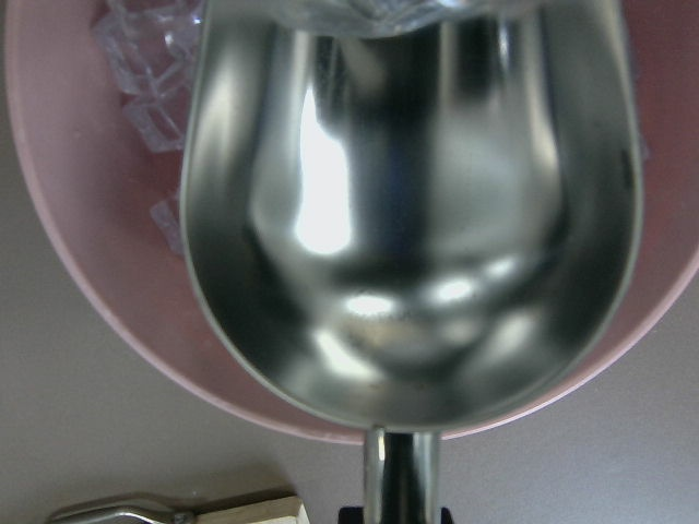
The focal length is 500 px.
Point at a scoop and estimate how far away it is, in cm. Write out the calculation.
Location: (411, 206)
Edges: (188, 262), (632, 262)
Apparent size = 632 − 188 = 444 px
Physical size ≈ 11.0 cm
Distance = focal length × physical size ÷ apparent size = 500 × 11.0 ÷ 444 = 12.4 cm
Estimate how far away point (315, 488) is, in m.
0.281
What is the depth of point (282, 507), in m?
0.274
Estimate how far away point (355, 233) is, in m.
0.132
